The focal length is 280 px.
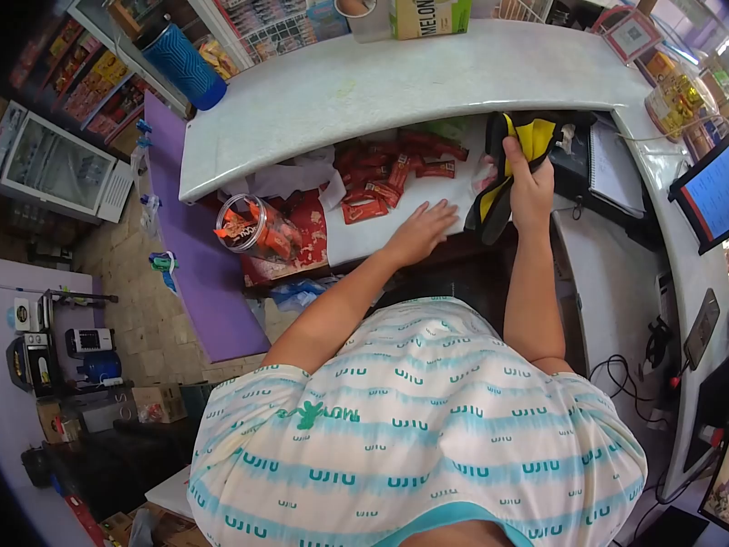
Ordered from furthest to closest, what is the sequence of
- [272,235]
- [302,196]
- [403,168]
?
[302,196] → [403,168] → [272,235]

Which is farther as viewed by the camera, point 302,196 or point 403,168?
point 302,196

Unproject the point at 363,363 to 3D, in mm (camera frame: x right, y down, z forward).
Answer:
(-2, 83, 251)

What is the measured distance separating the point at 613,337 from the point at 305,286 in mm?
741

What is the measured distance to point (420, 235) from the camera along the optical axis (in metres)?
0.484

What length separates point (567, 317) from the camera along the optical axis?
2.719ft

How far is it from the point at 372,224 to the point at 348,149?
0.178 meters

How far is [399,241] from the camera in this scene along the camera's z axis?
1.618 feet

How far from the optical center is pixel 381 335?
33.0 cm

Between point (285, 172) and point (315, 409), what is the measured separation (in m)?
0.506

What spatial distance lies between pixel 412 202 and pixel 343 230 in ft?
0.543

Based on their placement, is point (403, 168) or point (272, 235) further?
point (403, 168)

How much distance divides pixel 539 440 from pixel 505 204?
0.265 m

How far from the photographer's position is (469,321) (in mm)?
384

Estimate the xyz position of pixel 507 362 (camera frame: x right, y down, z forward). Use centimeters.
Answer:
(13.5, 8.5, 23.4)

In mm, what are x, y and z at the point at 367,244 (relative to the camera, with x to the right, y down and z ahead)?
(6, -58, 558)

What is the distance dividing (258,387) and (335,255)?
0.353 meters

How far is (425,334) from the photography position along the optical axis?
30.4 cm

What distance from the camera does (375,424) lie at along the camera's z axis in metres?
0.187

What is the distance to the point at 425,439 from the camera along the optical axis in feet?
0.602

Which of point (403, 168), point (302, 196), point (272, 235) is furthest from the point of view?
point (302, 196)

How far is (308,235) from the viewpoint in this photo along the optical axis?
1.910 feet
